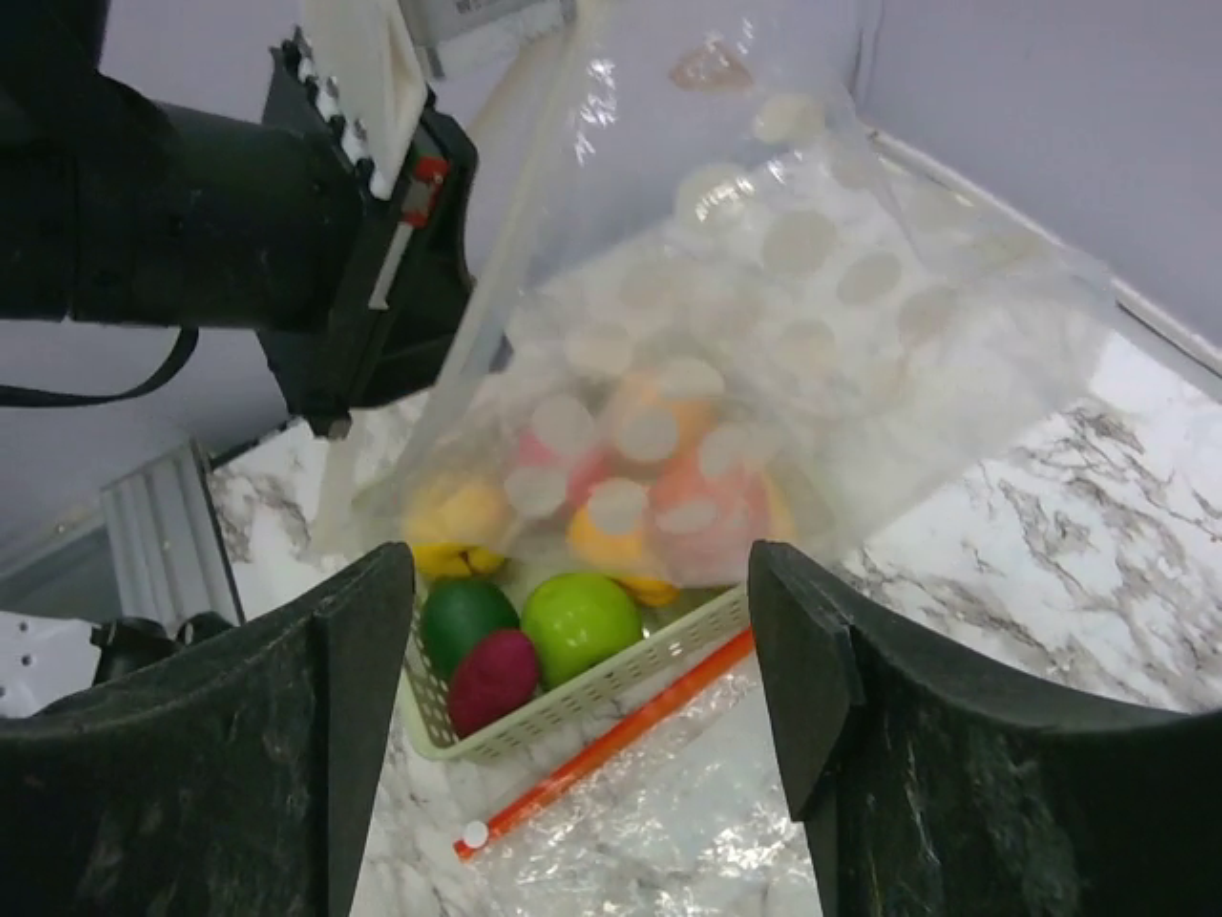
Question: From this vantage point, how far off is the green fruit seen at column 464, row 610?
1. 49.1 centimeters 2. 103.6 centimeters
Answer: 1

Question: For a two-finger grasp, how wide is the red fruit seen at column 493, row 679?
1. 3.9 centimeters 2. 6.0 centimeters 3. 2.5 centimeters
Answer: 1

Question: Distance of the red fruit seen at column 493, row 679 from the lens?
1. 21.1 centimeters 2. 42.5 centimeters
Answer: 2

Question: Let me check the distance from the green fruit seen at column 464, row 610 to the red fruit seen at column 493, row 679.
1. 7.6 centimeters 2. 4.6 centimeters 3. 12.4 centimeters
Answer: 1

